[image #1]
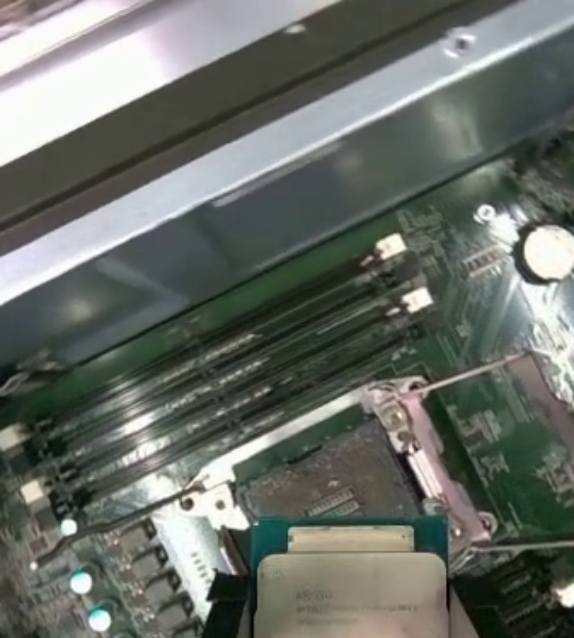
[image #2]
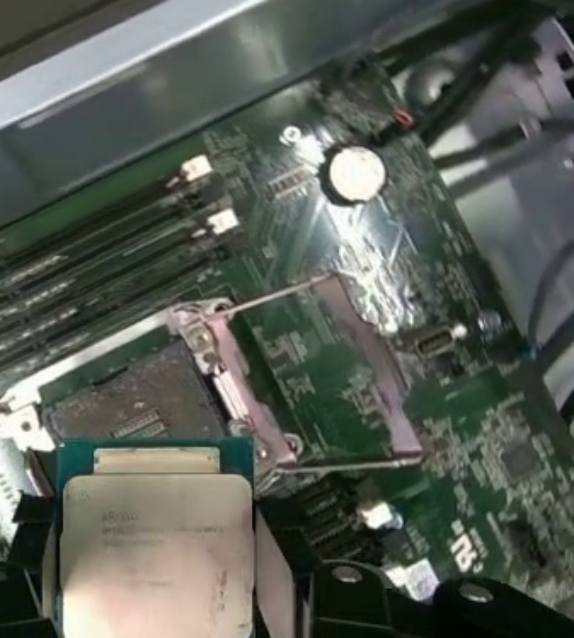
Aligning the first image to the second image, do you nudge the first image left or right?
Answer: left
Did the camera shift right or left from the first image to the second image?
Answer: right
